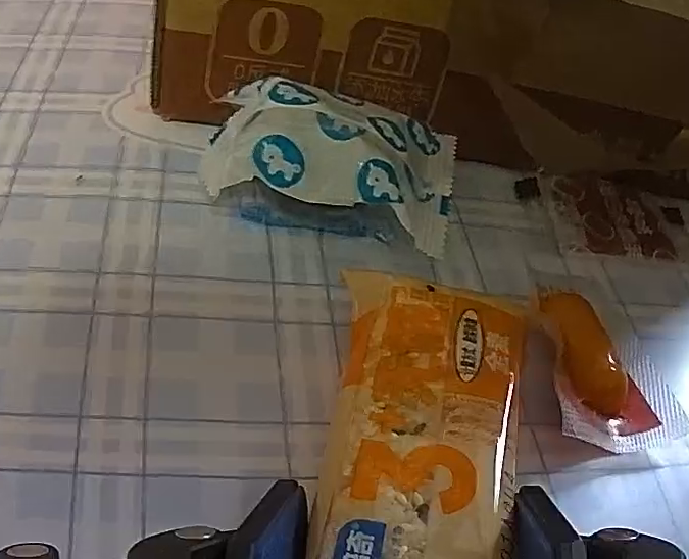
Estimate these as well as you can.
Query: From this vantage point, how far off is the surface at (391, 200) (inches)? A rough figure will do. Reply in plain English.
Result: Seen from the camera, the surface at (391, 200) lies at a depth of 9 in.
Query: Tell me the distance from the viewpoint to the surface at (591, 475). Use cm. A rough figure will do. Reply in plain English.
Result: The distance between the lens and the surface at (591, 475) is 19 cm.
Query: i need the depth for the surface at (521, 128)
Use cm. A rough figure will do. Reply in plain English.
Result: The z-distance from the camera to the surface at (521, 128) is 27 cm.
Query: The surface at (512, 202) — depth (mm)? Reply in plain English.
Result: The surface at (512, 202) has a depth from the camera of 273 mm.
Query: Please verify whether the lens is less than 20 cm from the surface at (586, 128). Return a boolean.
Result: false
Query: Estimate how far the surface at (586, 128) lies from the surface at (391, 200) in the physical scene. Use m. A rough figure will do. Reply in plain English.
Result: The surface at (586, 128) lies at a distance from the surface at (391, 200) of about 0.10 m.
